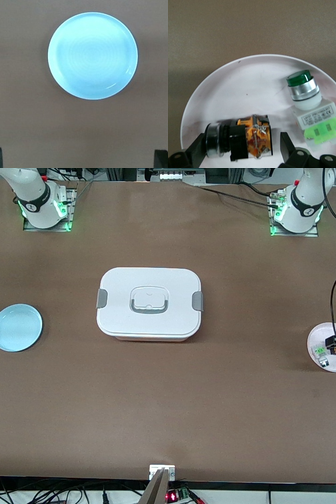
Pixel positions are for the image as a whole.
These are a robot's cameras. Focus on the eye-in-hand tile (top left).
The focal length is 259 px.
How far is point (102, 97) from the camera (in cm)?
55.2
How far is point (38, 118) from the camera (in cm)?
58.5
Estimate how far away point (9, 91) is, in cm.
57.0
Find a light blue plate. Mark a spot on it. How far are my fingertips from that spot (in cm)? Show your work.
Where the fingertips would meet: pixel (80, 155), depth ≈ 16.4 cm
Light blue plate: pixel (93, 56), depth ≈ 54.5 cm
Forward = object depth − fingertip depth = 54.5 − 16.4 = 38.1 cm
Right of the fingertips ≈ 0.1 cm
Down from the fingertips ≈ -7.1 cm
Distance = √(forward² + right² + down²) = √(38.1² + 0.1² + (-7.1)²) = 38.8 cm
